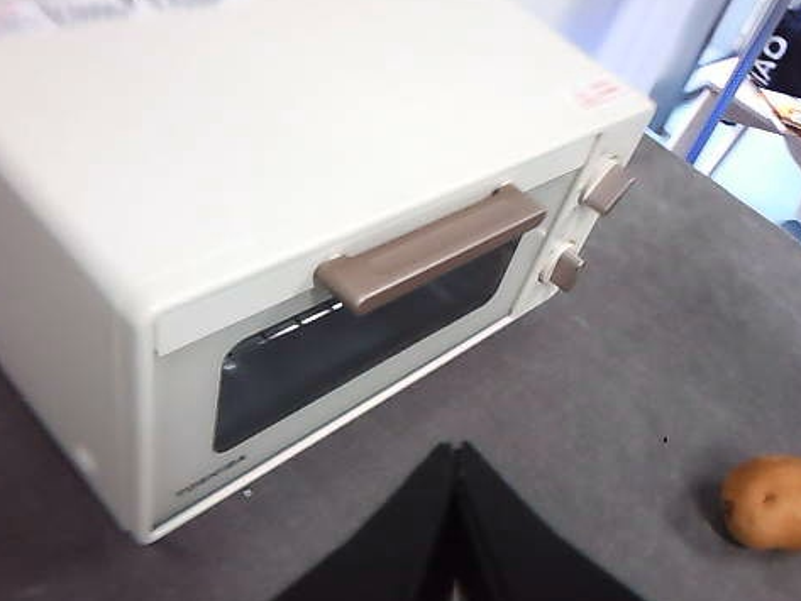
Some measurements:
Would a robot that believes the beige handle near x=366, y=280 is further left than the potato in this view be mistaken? no
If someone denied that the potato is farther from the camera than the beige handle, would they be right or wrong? wrong
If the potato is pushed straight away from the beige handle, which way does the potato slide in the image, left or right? right
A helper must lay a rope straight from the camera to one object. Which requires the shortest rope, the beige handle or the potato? the beige handle
